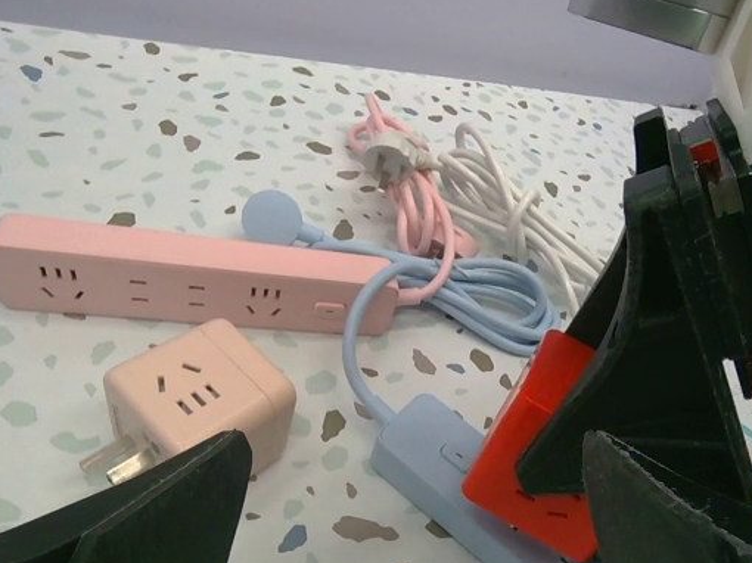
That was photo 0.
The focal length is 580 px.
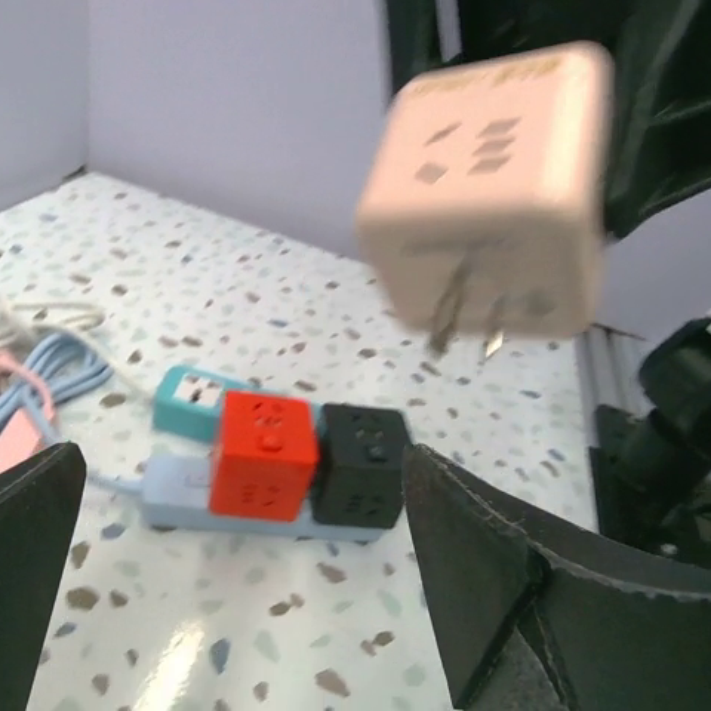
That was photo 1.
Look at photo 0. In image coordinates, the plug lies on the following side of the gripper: left.
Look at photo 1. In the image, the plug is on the right.
